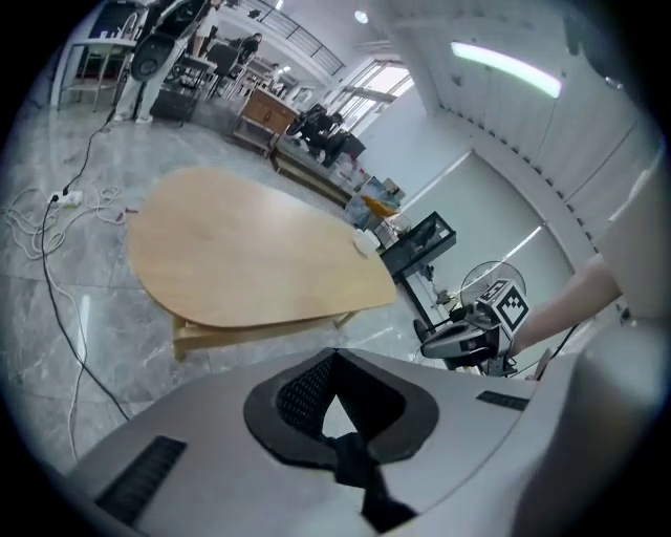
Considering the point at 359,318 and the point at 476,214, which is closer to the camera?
the point at 359,318

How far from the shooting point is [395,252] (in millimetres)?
2130

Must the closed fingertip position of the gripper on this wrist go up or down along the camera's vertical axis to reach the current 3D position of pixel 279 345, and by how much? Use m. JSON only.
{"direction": "down", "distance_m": 0.354}

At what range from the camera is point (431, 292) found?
2423 millimetres

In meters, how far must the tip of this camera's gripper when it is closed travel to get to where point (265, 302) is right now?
0.246

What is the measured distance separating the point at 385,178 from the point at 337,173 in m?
1.116

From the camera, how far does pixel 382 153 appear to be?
330.6 cm

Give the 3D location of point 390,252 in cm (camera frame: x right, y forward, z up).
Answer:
(75.8, 218.7, 18.3)

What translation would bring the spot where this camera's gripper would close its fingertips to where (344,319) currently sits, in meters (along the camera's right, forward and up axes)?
(0.038, 0.898, -0.306)

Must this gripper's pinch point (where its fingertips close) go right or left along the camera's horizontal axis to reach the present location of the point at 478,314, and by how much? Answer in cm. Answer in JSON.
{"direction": "right", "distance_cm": 24.3}

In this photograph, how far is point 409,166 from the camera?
287.2 centimetres

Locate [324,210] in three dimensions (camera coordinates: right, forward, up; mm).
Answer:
(-199, 2346, 843)

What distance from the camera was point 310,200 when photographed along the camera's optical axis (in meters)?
2.201

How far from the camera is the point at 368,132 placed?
11.804 feet

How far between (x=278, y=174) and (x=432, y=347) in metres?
2.500

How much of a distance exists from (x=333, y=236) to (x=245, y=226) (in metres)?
0.402

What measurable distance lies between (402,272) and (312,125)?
10.780 feet

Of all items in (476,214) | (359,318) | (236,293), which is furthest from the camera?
(476,214)

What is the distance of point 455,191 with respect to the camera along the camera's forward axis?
7.940ft

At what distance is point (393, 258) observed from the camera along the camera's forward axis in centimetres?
214.3

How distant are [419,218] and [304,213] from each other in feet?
9.571

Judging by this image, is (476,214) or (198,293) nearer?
(198,293)

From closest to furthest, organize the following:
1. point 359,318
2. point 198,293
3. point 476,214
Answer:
1. point 198,293
2. point 359,318
3. point 476,214

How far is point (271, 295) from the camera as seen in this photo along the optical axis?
0.319 meters

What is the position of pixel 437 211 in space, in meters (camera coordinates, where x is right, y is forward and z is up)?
(1.917, 2.642, 1.029)

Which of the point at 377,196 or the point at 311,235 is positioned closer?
the point at 311,235

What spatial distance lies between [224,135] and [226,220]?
2625 mm
